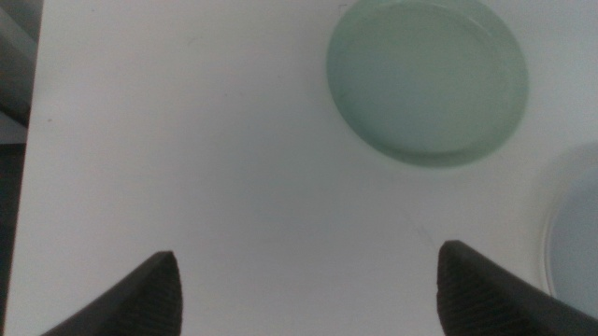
Operator: Where along the depth axis is the green bowl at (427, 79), counting from the camera?
Robot: approx. 0.40m
Operator: For this frame, decide whether the end effector is aligned with the green bowl to within 0.05m. True or false?
Robot: false
